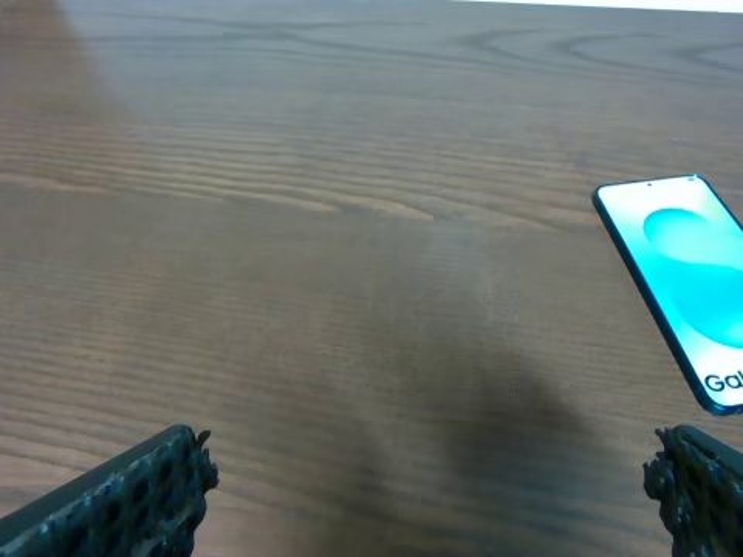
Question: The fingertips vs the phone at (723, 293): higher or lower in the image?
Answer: In the image, the fingertips appear lower than the phone at (723, 293).

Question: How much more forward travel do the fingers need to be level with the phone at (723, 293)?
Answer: That'd be 16.4 centimetres.

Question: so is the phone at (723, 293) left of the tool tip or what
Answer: no

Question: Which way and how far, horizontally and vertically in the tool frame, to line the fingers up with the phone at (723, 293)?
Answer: Go 15.9 centimetres to the right and 5.1 centimetres down.

